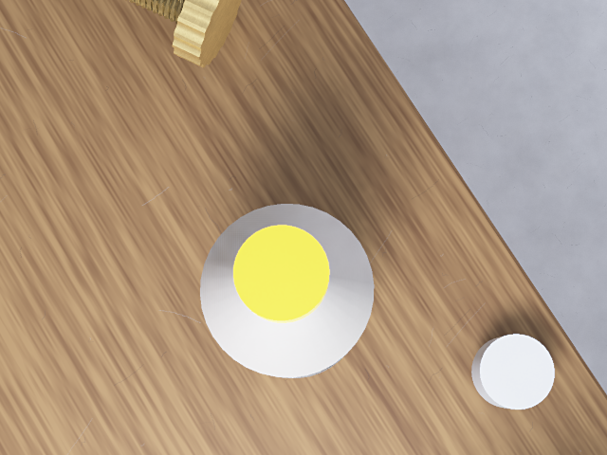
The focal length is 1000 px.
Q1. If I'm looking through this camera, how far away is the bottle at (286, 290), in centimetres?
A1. Around 31 cm

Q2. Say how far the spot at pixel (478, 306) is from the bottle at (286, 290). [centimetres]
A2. Around 21 cm

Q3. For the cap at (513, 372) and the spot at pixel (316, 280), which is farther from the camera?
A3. The cap at (513, 372)

